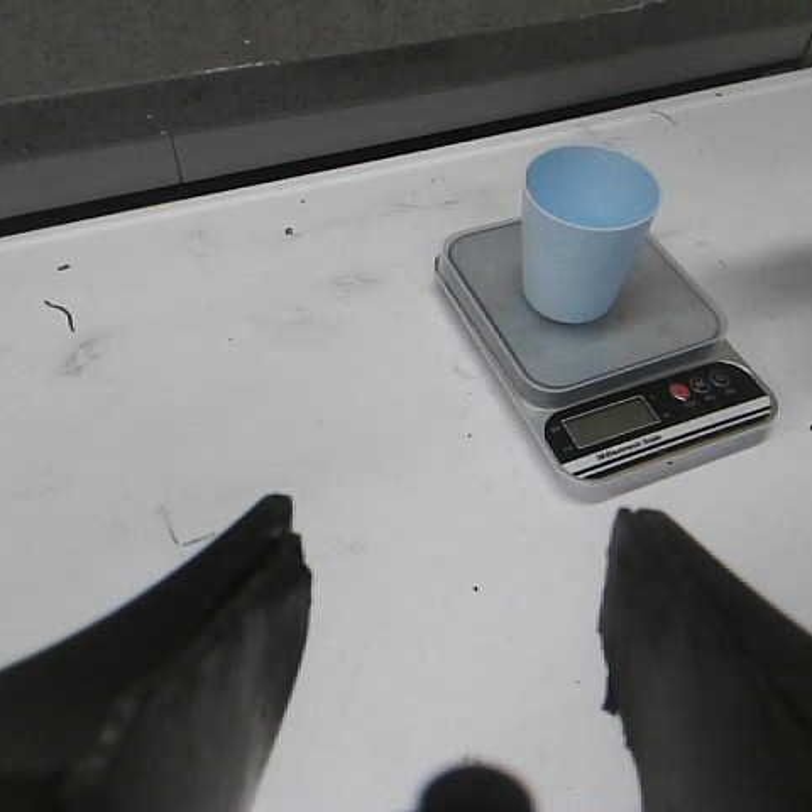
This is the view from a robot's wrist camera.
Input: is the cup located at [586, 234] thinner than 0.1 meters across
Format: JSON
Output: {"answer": true}
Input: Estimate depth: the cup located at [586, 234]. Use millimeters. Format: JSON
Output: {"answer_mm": 427}
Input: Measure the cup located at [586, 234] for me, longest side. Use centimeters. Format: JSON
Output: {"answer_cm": 9.9}
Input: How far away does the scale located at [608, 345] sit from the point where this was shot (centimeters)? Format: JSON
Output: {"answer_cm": 48.7}
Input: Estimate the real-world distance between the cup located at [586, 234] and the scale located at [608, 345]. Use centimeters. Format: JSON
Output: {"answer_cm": 8.5}
